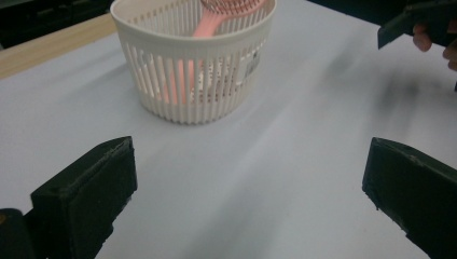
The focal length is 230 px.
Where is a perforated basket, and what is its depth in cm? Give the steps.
Location: (192, 95)
Edges: (127, 61), (259, 61)
Size in pixels = 259 - 127 = 132 px
Actual size ≈ 12.2 cm
Distance from the camera = focal length · actual size / size in pixels = 230 · 12.2 / 132 = 21.3 cm
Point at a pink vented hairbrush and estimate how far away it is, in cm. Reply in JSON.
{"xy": [231, 11], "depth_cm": 22.9}
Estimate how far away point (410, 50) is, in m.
0.409
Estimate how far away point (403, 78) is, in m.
0.353
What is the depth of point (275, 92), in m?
0.301
